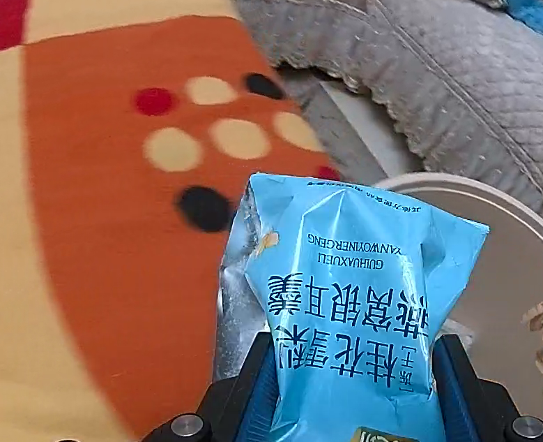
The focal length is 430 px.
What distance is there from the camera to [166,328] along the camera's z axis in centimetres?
17.4

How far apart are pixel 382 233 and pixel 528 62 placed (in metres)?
0.785

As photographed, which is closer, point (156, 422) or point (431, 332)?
point (431, 332)

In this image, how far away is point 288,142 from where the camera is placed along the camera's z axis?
0.258 m

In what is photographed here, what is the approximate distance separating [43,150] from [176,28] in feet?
0.538

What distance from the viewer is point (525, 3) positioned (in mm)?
812

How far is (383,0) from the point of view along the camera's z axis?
3.282 ft

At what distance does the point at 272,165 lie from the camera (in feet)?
0.798

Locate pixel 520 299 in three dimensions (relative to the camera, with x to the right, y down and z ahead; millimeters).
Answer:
(256, 81, 388)

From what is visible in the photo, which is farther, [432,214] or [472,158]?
[472,158]

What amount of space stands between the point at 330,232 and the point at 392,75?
98.7cm

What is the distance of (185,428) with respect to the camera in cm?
7.9

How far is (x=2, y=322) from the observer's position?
16.3 cm

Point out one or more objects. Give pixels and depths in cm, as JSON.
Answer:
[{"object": "bin", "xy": [523, 234], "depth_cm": 36.4}, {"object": "grey quilted sofa", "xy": [502, 95], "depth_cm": 69.0}, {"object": "blue snack packet", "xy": [356, 346], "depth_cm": 10.5}]

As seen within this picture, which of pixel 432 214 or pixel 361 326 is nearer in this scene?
pixel 361 326

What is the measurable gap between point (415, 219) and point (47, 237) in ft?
0.560

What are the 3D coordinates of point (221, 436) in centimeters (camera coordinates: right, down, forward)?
(-1.2, 4.2, 7.8)

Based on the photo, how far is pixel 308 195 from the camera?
5.32 inches
